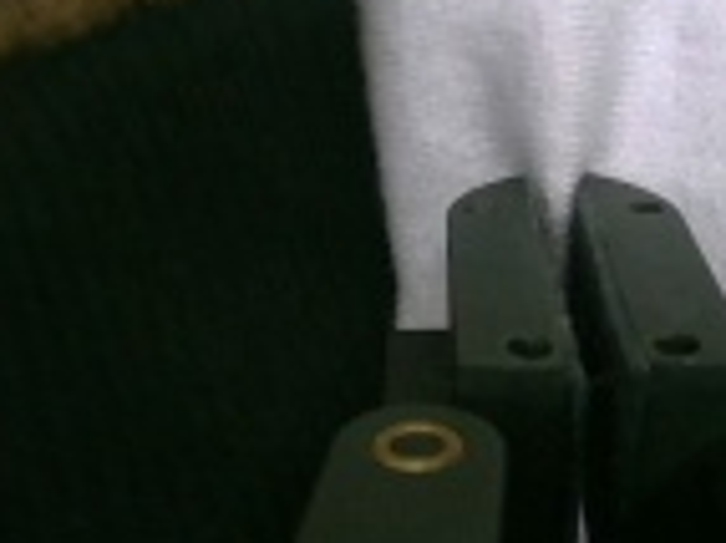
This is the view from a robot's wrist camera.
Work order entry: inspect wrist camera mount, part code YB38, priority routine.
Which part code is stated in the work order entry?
YB38
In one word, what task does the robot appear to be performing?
Grasping
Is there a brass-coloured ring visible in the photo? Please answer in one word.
Yes
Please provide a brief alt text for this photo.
Dark gripper jaws pinching pale fabric
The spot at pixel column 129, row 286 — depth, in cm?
That's 12.8 centimeters.
